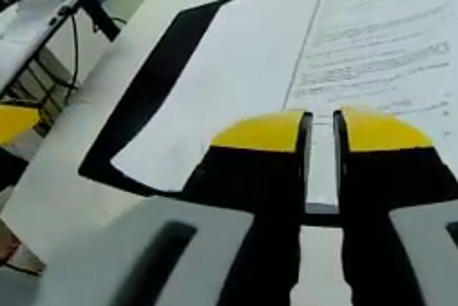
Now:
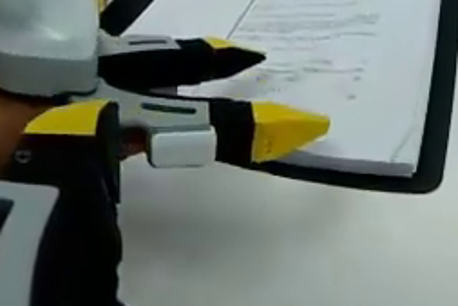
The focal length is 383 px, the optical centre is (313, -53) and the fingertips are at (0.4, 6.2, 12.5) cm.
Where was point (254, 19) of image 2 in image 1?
[311, 69]
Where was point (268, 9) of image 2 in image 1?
[324, 57]
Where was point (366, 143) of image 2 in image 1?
out of view
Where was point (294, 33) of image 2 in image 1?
[361, 78]
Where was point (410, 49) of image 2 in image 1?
out of view
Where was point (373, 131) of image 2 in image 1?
out of view
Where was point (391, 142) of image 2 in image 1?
out of view
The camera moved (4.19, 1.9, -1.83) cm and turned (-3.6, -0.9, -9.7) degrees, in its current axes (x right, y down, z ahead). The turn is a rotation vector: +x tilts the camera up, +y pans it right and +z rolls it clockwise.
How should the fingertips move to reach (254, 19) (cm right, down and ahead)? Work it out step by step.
Same point in image 1: (311, 69)
Lens distortion: small
Without the rotation = (311, 69) rotated by (3.6, 0.9, 9.7) degrees = (299, 42)
Disparity in x = 299 − 254 = 45 px
Pixels from centre = 299 − 313 = -14 px
Depth = (focal length × move right − pixels from centre × move ahead) / disparity = (383 × 4.19 − (-14) × (-1.83)) / 45 = (1604.77 − 25.62) / 45 = 1579.15 / 45 = 35.1 cm
Right of the camera = (x − centre x) × depth / focal length = (254 − 313) × 35.1 / 383 = -5.4 cm
Down from the camera = (y − centre y) × depth / focal length = (19 − (-53)) × 35.1 / 383 = 6.6 cm
From the fingertips = (right, down, depth) − fingertips = (-5.4, 6.6, 35.1) − (0.4, 6.2, 12.5) = (-5.8, 0.4, 22.6) cm
Would closing now pinch that exact spot? no
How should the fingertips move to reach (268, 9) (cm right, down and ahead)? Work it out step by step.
Same point in image 1: (324, 57)
Lens distortion: small
Without the rotation = (324, 57) rotated by (3.6, 0.9, 9.7) degrees = (313, 32)
Disparity in x = 313 − 268 = 45 px
Pixels from centre = 313 − 313 = 0 px
Depth = (focal length × move right − pixels from centre × move ahead) / disparity = (383 × 4.19 − 0 × (-1.83)) / 45 = (1604.77 − 0) / 45 = 1604.77 / 45 = 35.7 cm
Right of the camera = (x − centre x) × depth / focal length = (268 − 313) × 35.7 / 383 = -4.2 cm
Down from the camera = (y − centre y) × depth / focal length = (9 − (-53)) × 35.7 / 383 = 5.8 cm
From the fingertips = (right, down, depth) − fingertips = (-4.2, 5.8, 35.7) − (0.4, 6.2, 12.5) = (-4.6, -0.4, 23.2) cm
Would closing now pinch that exact spot? no
